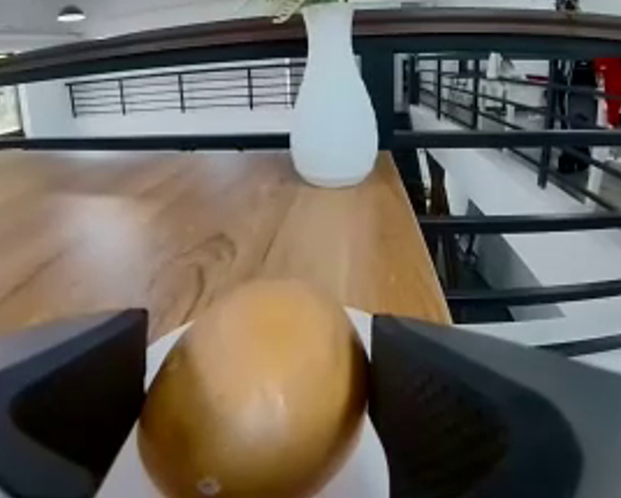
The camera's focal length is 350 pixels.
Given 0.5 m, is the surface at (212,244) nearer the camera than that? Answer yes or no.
yes

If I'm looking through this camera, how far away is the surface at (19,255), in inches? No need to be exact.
11 in

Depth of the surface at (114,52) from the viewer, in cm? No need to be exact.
56 cm

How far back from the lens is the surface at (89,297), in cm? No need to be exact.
24 cm

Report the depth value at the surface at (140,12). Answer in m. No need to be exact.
5.43 m

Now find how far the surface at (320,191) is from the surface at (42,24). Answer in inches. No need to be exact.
303 in

